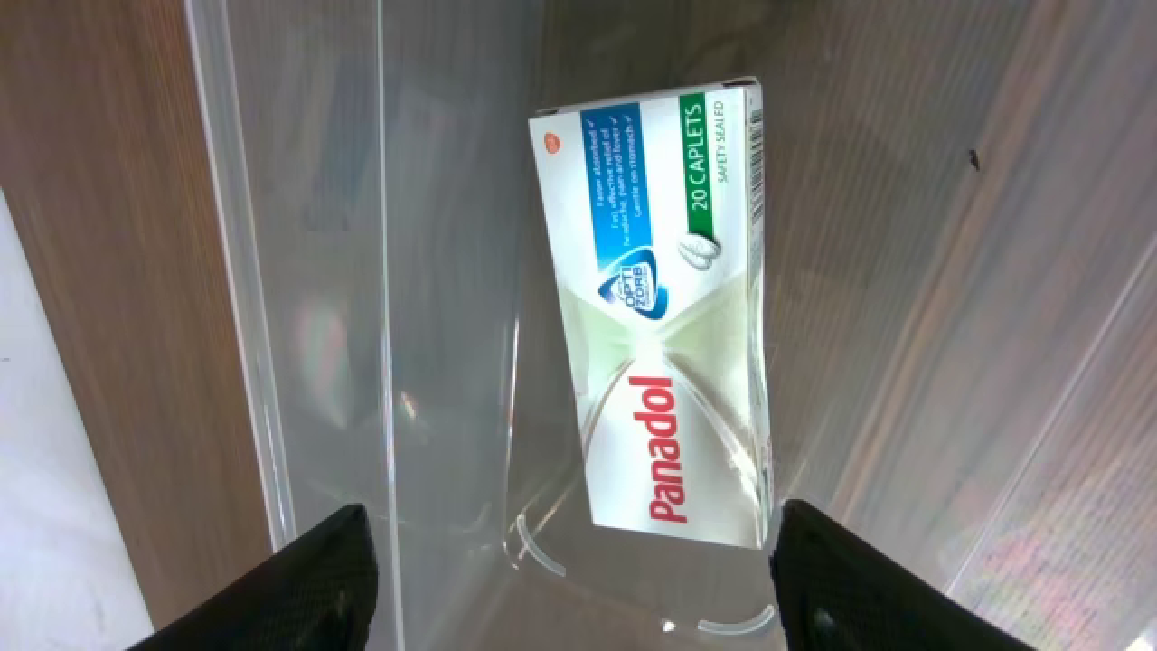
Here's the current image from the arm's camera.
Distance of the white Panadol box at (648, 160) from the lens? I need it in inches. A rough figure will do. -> 5 inches
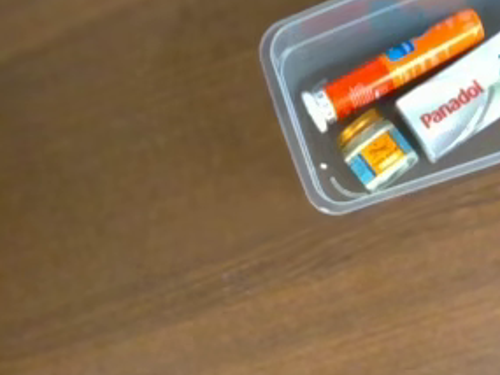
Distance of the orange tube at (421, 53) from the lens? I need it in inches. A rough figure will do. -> 17 inches
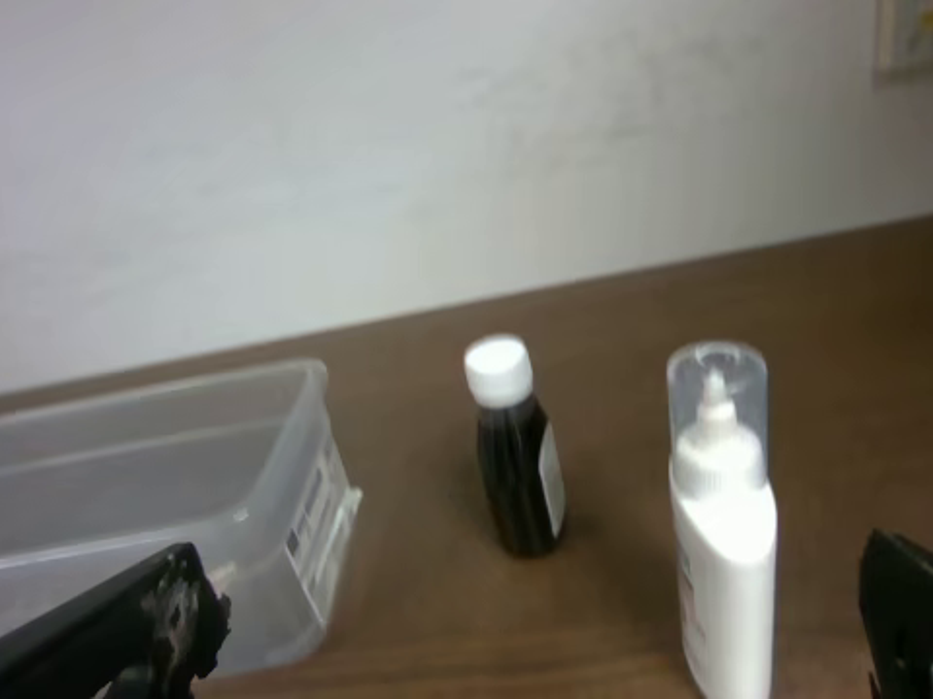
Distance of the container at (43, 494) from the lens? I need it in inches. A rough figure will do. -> 16 inches
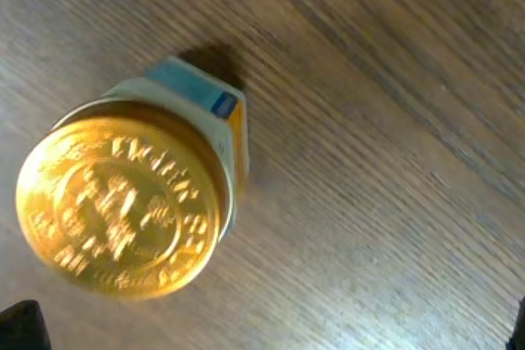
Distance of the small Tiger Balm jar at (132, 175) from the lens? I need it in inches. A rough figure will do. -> 4 inches
